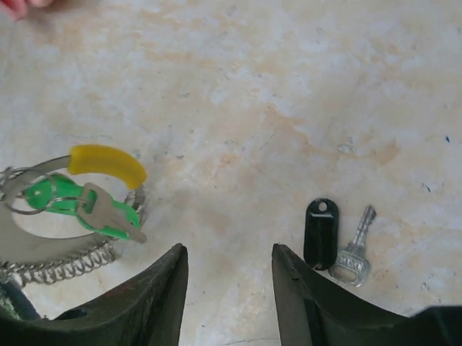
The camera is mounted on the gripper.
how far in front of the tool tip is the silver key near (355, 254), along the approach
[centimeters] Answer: The silver key near (355, 254) lies ahead of the gripper tips, along the gripper axis, by 3.4 cm.
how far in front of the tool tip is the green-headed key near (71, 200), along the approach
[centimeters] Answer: The green-headed key near (71, 200) lies ahead of the gripper tips, along the gripper axis, by 3.4 cm.
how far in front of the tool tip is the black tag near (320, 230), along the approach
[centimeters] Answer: The black tag near (320, 230) lies ahead of the gripper tips, along the gripper axis, by 5.0 cm.
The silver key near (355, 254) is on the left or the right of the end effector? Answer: In the photo, the silver key near (355, 254) is found to the right of the gripper.
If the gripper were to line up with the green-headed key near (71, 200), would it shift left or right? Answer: To bring the tool in line with the green-headed key near (71, 200), nudge it left.
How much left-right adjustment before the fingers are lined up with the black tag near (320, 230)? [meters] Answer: Taken left-right from the claw, the black tag near (320, 230) is located 0.057 m to the right.
